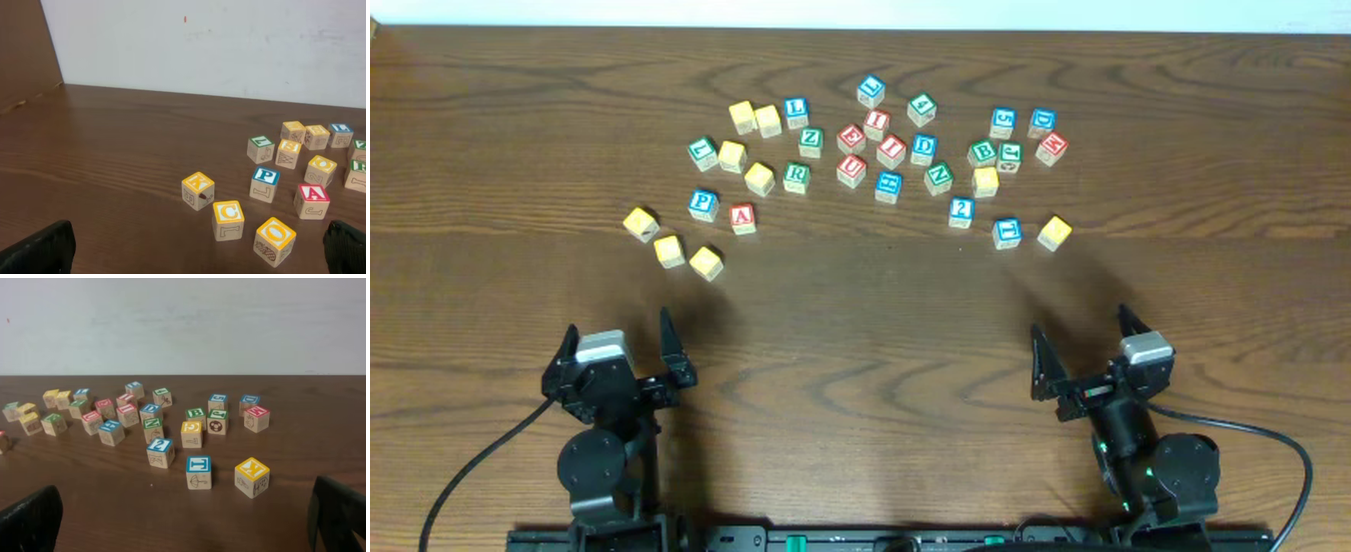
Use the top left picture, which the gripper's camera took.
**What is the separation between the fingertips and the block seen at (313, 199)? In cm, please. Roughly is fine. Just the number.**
24

